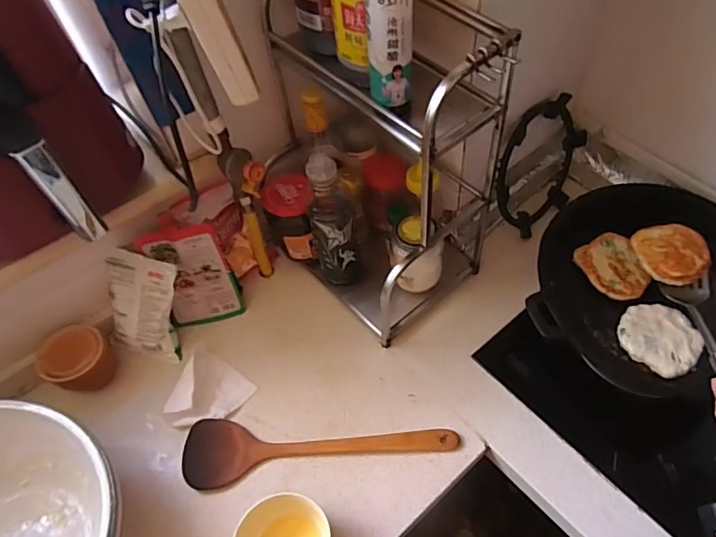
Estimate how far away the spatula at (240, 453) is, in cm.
68.7
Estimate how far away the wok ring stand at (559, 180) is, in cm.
87.4
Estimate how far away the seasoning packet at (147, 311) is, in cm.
74.1
